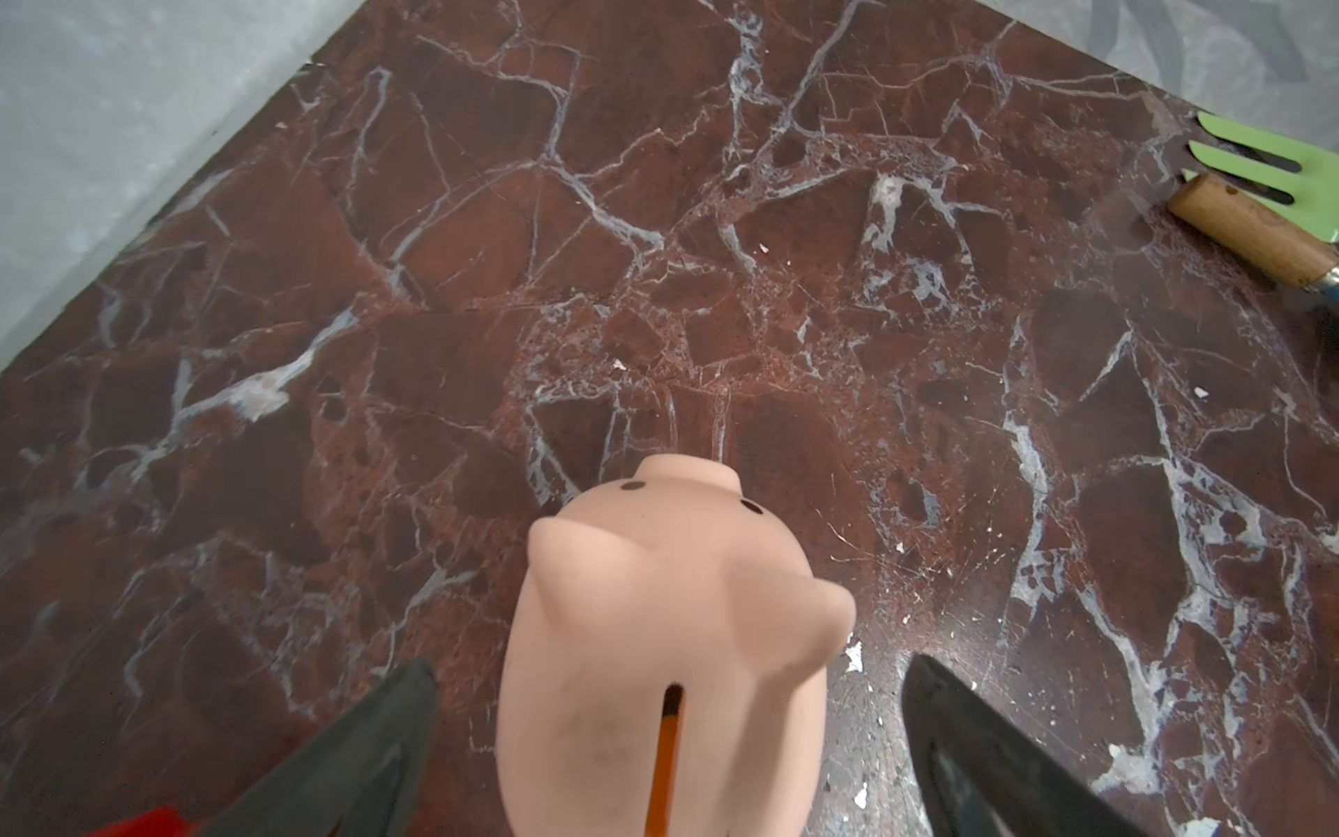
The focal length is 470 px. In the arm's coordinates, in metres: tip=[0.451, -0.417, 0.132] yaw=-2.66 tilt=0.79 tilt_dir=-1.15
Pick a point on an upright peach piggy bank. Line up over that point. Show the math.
Upright peach piggy bank: at (667, 653)
Going straight down, the gripper lands at: (662, 669)
Offset right in the image ≈ 0.001 m
Offset up in the image ≈ 0.003 m
Image right, in the arm's axes = (cos(yaw), sin(yaw)) = (cos(-2.66), sin(-2.66)) = (-0.886, -0.463)
Image up, in the arm's axes = (-sin(yaw), cos(yaw)) = (0.463, -0.886)
Move = offset right × image right + offset up × image up = 0.001 × (-0.886, -0.463) + 0.003 × (0.463, -0.886) = (0.001, -0.003) m
New position = tip + move = (0.451, -0.417) + (0.001, -0.003) = (0.452, -0.420) m
Length of the move = √(0.001² + (-0.003)²) = 0.003 m
Lined up before the move (within 0.02 m)? 0.003 < 0.02, so yes
